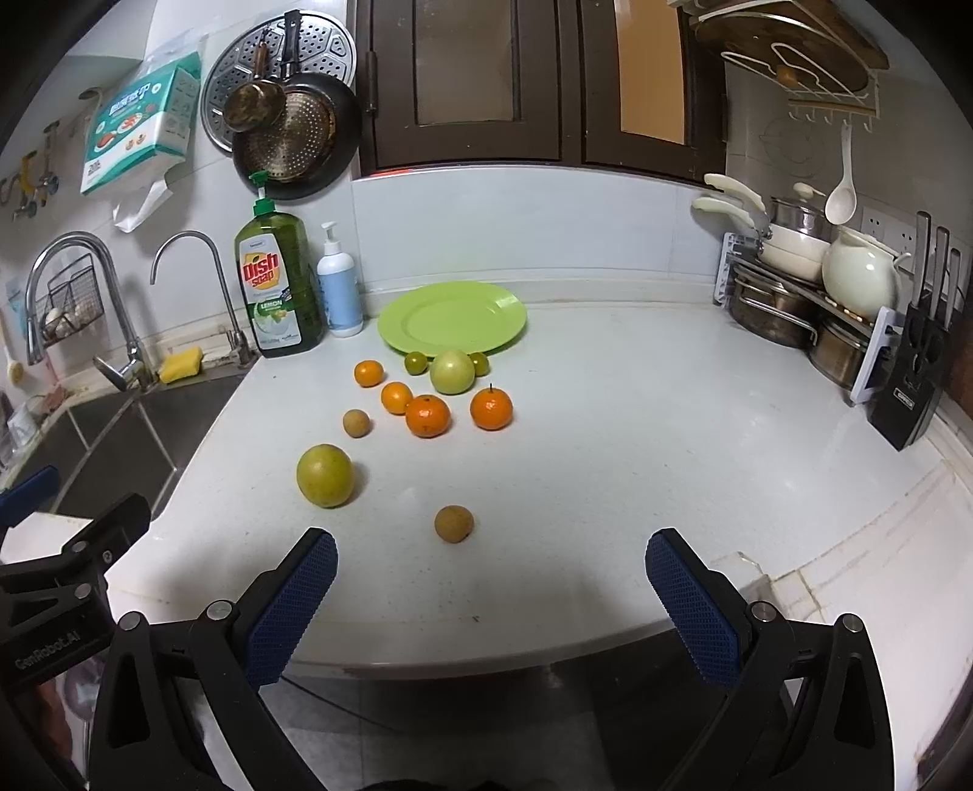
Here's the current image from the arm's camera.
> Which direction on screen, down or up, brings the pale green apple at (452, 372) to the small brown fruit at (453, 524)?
down
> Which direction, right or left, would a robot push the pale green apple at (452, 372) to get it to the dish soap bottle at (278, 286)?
left
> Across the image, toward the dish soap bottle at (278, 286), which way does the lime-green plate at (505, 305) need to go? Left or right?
left
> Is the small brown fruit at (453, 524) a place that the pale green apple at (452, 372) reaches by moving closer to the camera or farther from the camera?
closer
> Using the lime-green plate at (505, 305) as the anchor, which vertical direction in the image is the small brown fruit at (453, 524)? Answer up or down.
down
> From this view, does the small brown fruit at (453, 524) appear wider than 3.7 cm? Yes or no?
no
